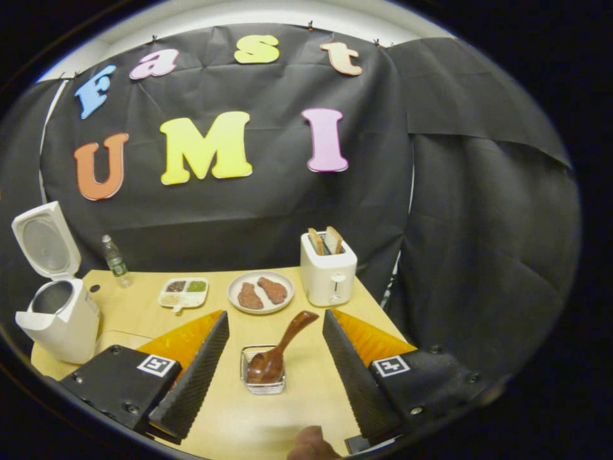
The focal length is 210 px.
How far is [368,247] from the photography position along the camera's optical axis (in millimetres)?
955

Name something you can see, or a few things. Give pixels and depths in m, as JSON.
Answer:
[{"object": "chopstick holder", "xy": [266, 388], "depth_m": 0.243}]

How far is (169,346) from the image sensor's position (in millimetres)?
70

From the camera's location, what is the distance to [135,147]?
549mm

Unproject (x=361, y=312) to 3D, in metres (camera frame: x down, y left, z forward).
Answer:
(0.257, -0.161, 0.523)

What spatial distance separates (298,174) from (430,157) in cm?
60.4

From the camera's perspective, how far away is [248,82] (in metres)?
0.63

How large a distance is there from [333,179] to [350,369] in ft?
2.65

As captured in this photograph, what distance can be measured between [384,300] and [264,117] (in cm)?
127.1

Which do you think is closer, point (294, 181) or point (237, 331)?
point (237, 331)

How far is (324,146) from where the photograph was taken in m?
0.76

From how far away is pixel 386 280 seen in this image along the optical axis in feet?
3.50

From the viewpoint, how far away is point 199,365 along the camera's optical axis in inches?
2.48

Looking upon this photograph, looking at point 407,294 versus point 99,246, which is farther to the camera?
point 407,294

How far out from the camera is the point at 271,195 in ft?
2.55

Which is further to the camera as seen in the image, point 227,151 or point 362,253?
point 362,253

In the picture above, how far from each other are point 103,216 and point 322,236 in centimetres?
93.4

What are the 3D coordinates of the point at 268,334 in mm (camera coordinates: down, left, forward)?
(296, 86, 446)
